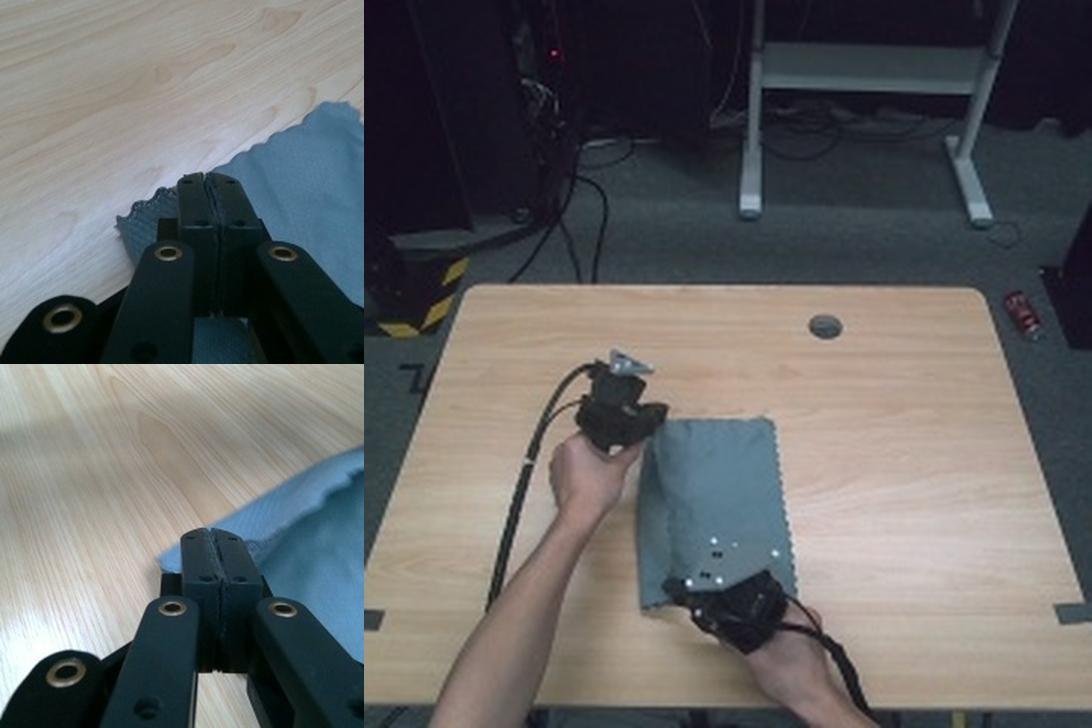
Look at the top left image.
For this image, determine the depth of the grey cloth located at (338, 199).
(a) 17.9 cm
(b) 8.8 cm
a
Estimate how far from the lens the spot at pixel (316, 279) is.
(a) 3.2 cm
(b) 6.6 cm
b
Quick one: depth of the spot at pixel (348, 116)?
(a) 32.3 cm
(b) 20.6 cm
b
Compare the depth of the spot at pixel (238, 66) and the spot at pixel (102, 169). Which is farther?
(a) the spot at pixel (238, 66)
(b) the spot at pixel (102, 169)
a
I'd like to know which is nearer the camera: the spot at pixel (144, 308) or the spot at pixel (25, 276).
(a) the spot at pixel (144, 308)
(b) the spot at pixel (25, 276)
a
Could you tell me how far apart the spot at pixel (102, 169) and the grey cloth located at (338, 199) really are?
(a) 44.0 cm
(b) 81.3 cm
(c) 12.8 cm
(d) 23.8 cm
c
Checking: how far is the spot at pixel (155, 125) from my camera right now?
(a) 60.8 cm
(b) 19.1 cm
(c) 108.5 cm
(d) 34.1 cm
b
